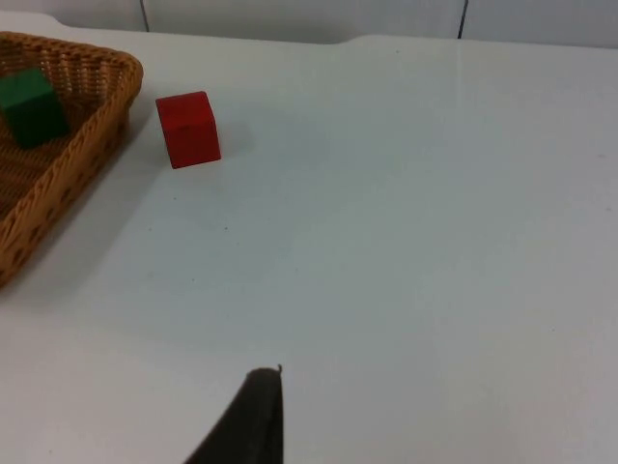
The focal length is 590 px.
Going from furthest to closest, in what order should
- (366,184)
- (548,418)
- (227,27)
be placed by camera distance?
(227,27) → (366,184) → (548,418)

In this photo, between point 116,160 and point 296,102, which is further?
point 296,102

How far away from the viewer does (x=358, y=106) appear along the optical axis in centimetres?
64.1

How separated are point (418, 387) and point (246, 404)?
0.35 m

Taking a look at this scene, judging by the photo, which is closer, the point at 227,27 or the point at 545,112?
the point at 545,112

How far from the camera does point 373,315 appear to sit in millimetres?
467

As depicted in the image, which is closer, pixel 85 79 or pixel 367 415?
pixel 367 415

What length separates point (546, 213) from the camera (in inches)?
21.13

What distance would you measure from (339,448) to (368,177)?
0.27 meters

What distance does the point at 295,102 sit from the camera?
647 mm

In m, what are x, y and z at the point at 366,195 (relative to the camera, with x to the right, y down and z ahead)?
(0.055, -0.050, 0.553)

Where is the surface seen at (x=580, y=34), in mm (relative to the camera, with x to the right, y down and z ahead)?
(325, -255, 707)

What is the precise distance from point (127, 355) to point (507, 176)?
379mm

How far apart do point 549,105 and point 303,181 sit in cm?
28.7

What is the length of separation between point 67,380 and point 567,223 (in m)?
0.43

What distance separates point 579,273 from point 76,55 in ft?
1.69

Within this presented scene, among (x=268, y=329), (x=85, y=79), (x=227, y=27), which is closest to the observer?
(x=268, y=329)

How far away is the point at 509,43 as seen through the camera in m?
0.72

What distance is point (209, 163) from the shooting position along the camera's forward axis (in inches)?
22.97

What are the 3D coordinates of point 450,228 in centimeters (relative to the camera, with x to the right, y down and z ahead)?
(12.7, -1.8, 52.6)

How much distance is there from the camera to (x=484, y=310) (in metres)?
0.47

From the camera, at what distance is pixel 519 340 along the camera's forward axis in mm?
451

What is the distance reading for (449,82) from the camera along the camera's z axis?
0.67m
